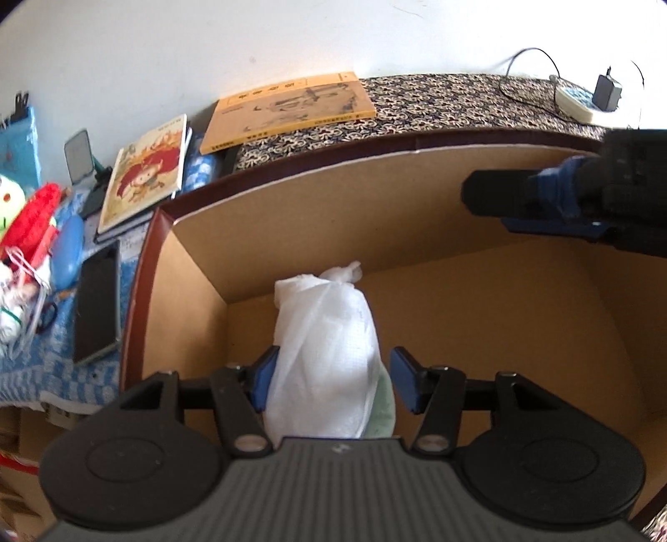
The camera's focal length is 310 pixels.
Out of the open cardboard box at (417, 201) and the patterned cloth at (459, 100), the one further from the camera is the patterned cloth.
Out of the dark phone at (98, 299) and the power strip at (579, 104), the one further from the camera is the power strip.
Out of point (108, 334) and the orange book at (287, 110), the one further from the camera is the orange book at (287, 110).
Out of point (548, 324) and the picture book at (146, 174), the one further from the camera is the picture book at (146, 174).
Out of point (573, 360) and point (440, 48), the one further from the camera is point (440, 48).
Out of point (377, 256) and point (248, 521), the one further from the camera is point (377, 256).
